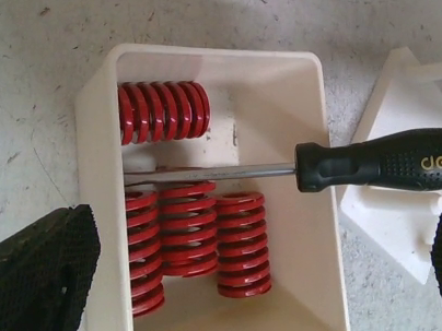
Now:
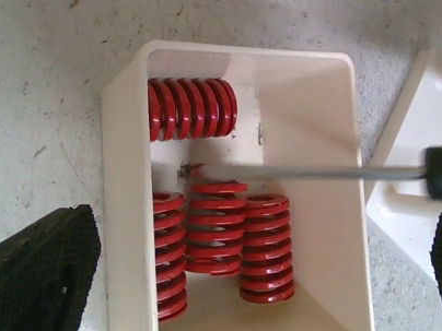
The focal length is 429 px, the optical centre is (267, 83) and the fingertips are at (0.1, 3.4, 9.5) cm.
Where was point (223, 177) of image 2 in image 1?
[198, 178]
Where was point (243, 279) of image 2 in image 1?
[220, 275]
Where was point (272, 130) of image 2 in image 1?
[246, 131]
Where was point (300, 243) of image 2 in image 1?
[275, 239]
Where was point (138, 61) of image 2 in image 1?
[108, 64]
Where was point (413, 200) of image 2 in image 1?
[387, 195]
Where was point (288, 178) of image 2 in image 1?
[262, 177]
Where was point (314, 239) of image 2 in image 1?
[289, 236]
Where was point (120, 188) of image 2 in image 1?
[93, 189]
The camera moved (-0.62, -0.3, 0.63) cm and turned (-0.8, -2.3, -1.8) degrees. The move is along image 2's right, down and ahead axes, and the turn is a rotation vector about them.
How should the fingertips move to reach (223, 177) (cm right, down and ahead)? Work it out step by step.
Same point in image 1: (198, 178)
Lens distortion: small
With the camera's turn undone = (198, 178) rotated by (0.8, 2.3, 1.8) degrees = (213, 169)
Parallax in x = 213 - 223 = -10 px
Pixels from centre = 213 - 267 = -54 px
Depth = (focal length · move right - pixels from centre · move ahead) / parallax = (429 · (-0.62) - (-54) · 0.63) / (-10) = (-265.98 - (-34.02)) / (-10) = -231.96 / (-10) = 23.2 cm
Right of the camera = (x - centre x) · depth / focal length = (223 - 267) · 23.2 / 429 = -2.4 cm
Down from the camera = (y - centre y) · depth / focal length = (177 - 83) · 23.2 / 429 = 5.1 cm
Offset = (right, down, depth) - fingertips = (-2.4, 5.1, 23.2) - (0.1, 3.4, 9.5) = (-2.5, 1.7, 13.7) cm
Between the fingers? no
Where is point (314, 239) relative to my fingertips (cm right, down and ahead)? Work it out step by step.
Same point in image 1: (289, 236)
Lens distortion: small
With the camera's turn undone = (289, 236) rotated by (0.8, 2.3, 1.8) degrees = (301, 231)
Parallax in x = 301 - 314 = -13 px
Pixels from centre = 301 - 267 = 34 px
Depth = (focal length · move right - pixels from centre · move ahead) / parallax = (429 · (-0.62) - 34 · 0.63) / (-13) = (-265.98 - 21.42) / (-13) = -287.4 / (-13) = 22.1 cm
Right of the camera = (x - centre x) · depth / focal length = (314 - 267) · 22.1 / 429 = 2.4 cm
Down from the camera = (y - centre y) · depth / focal length = (239 - 83) · 22.1 / 429 = 8.0 cm
Offset = (right, down, depth) - fingertips = (2.4, 8.0, 22.1) - (0.1, 3.4, 9.5) = (2.3, 4.6, 12.6) cm
Between the fingers? no
